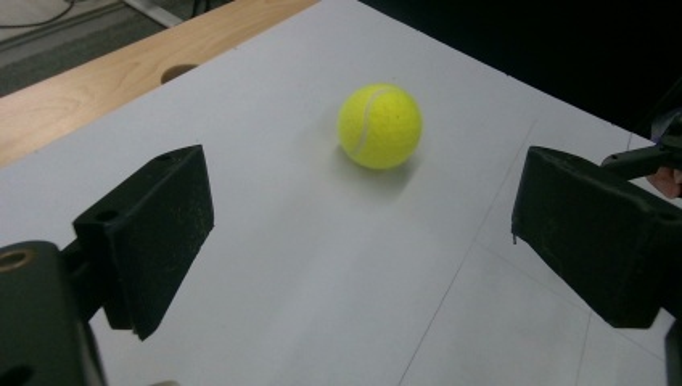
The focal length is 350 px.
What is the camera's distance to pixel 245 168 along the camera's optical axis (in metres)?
0.277

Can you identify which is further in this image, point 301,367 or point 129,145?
point 129,145

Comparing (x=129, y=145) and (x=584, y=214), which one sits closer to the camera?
(x=584, y=214)

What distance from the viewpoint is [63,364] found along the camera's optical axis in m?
0.041

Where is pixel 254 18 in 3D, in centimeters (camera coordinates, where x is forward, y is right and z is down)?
(44.9, -11.1, -22.6)

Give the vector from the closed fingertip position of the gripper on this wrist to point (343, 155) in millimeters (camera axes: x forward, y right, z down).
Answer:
(194, -2, -28)

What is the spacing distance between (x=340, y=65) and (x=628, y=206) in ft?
1.155

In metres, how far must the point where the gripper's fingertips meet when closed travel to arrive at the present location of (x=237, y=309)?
0.145

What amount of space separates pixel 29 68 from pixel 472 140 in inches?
62.69

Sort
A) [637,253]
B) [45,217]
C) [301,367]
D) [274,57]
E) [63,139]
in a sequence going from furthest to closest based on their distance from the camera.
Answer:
[274,57] → [63,139] → [45,217] → [301,367] → [637,253]

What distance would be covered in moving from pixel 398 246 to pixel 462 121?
17.1 cm

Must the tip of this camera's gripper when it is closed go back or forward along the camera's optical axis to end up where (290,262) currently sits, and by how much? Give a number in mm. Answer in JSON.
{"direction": "forward", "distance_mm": 127}

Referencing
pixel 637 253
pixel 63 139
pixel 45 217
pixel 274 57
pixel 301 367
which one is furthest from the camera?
pixel 274 57

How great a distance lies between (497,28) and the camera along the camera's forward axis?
88.2cm

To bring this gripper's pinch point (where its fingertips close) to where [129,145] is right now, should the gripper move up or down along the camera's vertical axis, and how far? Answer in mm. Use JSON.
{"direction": "up", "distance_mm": 33}

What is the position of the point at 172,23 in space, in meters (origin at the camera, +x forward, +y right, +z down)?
(1.481, -0.717, -0.727)

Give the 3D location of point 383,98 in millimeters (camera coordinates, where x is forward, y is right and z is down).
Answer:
(253, 31, -68)

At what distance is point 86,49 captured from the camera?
136.1 cm

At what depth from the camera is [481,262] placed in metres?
0.258

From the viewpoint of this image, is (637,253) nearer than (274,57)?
Yes

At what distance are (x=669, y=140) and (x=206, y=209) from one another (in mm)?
297

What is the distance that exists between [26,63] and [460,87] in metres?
1.582

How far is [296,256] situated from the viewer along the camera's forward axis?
238 mm

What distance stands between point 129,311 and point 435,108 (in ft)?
1.129

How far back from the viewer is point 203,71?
33.9cm

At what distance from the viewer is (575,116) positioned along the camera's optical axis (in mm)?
389

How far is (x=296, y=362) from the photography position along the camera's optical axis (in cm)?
19.9
